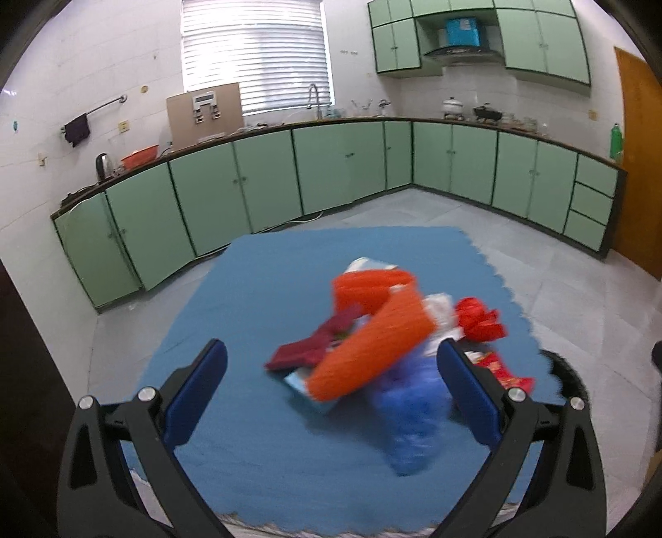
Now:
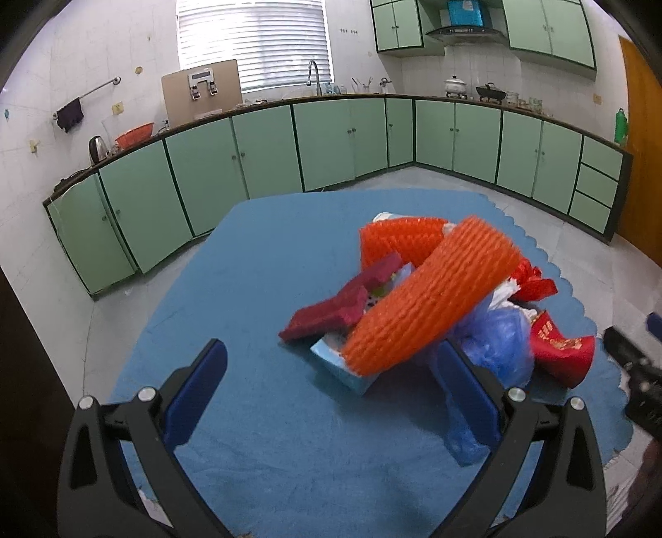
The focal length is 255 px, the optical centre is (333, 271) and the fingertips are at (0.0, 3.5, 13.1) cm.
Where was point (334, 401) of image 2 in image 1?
[303, 417]
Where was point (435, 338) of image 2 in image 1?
[377, 377]
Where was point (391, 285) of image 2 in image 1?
[354, 330]
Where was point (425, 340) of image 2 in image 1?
[369, 378]
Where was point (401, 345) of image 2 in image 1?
[351, 380]
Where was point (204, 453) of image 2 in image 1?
[201, 451]
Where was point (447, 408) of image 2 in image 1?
[387, 430]
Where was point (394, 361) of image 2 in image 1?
[346, 392]
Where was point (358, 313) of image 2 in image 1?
[321, 355]
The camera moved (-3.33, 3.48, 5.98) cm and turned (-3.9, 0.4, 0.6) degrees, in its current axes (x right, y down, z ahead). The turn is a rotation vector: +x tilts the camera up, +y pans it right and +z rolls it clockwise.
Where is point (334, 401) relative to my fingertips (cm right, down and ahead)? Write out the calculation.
In image 1: (303, 417)
Lens distortion: too large to triangulate
Depth by eye ≈ 19.1 cm
Right of the camera ≈ 0.1 cm
Down from the camera ≈ 10.6 cm
From the fingertips = (right, down, depth) - fingertips = (0.1, 10.6, 19.1) - (0.0, 3.5, 13.1) = (0.1, 7.1, 6.0) cm
Between the fingers? no
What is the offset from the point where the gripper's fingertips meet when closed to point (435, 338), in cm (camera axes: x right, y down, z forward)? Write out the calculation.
In image 1: (377, 377)
Lens distortion: too large to triangulate
Depth by eye ≈ 14.9 cm
Right of the camera ≈ 6.5 cm
Down from the camera ≈ 4.2 cm
From the fingertips = (right, down, depth) - fingertips = (6.5, 4.2, 14.9) - (0.0, 3.5, 13.1) = (6.5, 0.7, 1.8) cm
Between the fingers? no
